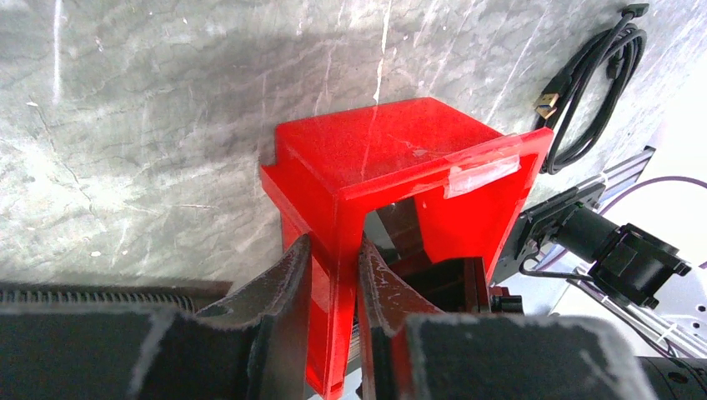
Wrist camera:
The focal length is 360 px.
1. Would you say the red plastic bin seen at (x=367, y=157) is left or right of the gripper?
right
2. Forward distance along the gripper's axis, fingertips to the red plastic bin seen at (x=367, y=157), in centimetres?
3.1
